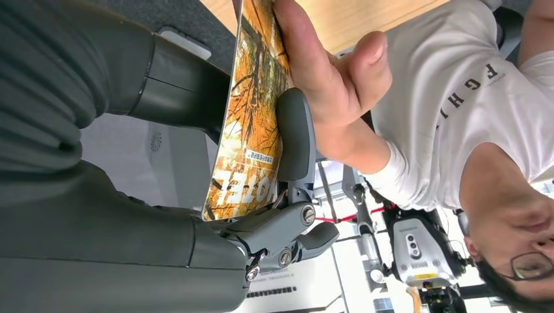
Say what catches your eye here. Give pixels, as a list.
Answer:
- room key card [249, 110]

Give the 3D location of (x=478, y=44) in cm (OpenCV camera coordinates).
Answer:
(44.3, -25.5, 60.9)

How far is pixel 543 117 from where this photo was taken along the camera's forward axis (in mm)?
526

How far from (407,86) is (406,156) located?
0.16m

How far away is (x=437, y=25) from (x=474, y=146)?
28.4cm

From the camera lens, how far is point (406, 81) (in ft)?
2.12

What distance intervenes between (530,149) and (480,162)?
89mm

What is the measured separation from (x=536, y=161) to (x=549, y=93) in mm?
132

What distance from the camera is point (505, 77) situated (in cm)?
55.8

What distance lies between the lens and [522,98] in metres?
0.54

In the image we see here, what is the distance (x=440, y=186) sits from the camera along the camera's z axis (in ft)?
1.94

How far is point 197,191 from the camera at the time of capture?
125.0cm

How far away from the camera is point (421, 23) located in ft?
2.11

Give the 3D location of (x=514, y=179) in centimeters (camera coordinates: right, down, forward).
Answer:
(42.9, 3.5, 50.0)

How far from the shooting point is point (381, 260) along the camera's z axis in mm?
1404
